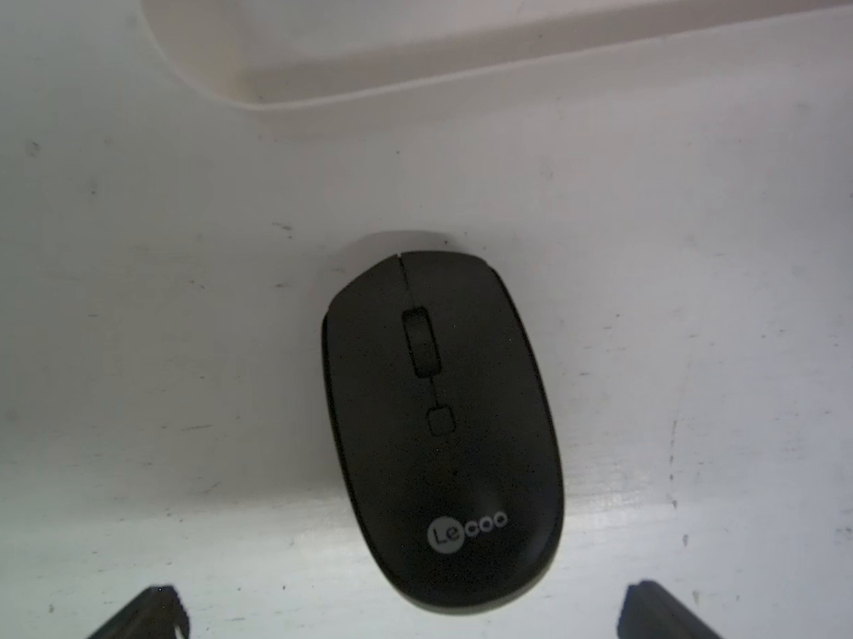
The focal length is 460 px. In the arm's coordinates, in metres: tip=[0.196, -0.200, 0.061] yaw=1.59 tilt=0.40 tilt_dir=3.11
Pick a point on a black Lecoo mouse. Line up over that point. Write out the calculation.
Black Lecoo mouse: at (442, 430)
Where the gripper would land: (403, 535)
Gap right in the picture ≈ 0.010 m
Gap up in the picture ≈ 0.026 m
Picture right, in the arm's axes = (cos(yaw), sin(yaw)) = (cos(1.59), sin(1.59)) = (-0.019, 1.000)
Picture up, in the arm's axes = (-sin(yaw), cos(yaw)) = (-1.000, -0.019)
Move = gap right × picture right + gap up × picture up = 0.010 × (-0.019, 1.000) + 0.026 × (-1.000, -0.019) = (-0.026, 0.010) m
New position = tip + move = (0.196, -0.200) + (-0.026, 0.010) = (0.170, -0.190) m
Length of the move = √((-0.026)² + 0.010²) = 0.028 m
Lined up already (within 0.02 m)? 0.028 ≥ 0.02, so no
